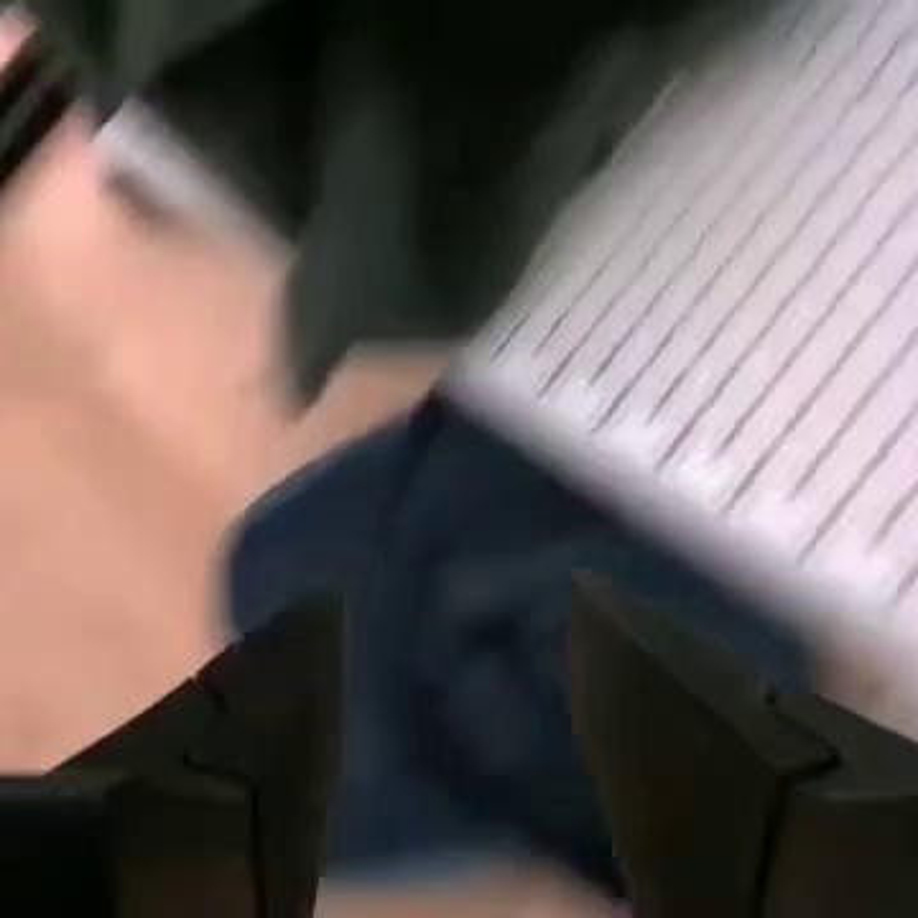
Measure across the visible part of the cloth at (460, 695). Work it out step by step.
True span ≈ 16.4 cm
Edges: (342, 871), (589, 506)
Apparent span = √((589 − 342)² + (871 − 506)²) = 441 px
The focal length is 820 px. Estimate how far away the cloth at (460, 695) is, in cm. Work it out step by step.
Depth = focal length × true span ÷ apparent span = 820 × 16.4 ÷ 441 = 30.5 cm
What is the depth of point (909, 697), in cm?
24.5
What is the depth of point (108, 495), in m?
0.437
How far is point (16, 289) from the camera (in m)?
0.544
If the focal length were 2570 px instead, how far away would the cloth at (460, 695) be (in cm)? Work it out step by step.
Depth = focal length × true span ÷ apparent span = 2570 × 16.4 ÷ 441 = 95.6 cm
